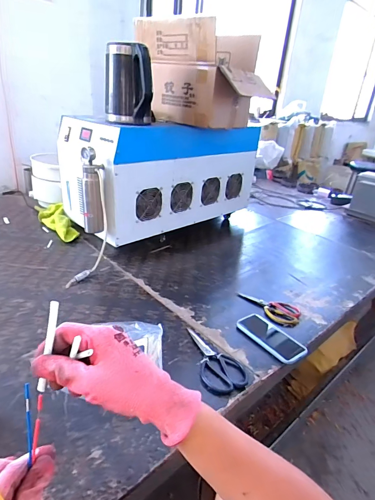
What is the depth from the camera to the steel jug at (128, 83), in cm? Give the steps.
Edges: (128, 42), (128, 123)
Actual size across the line of sight ≈ 24.6 cm
Size in pixels = 123 - 42 = 81 px
Focal length ≈ 320 px
Depth = focal length * actual size / size in pixels = 320 * 24.6 / 81 = 97.2 cm
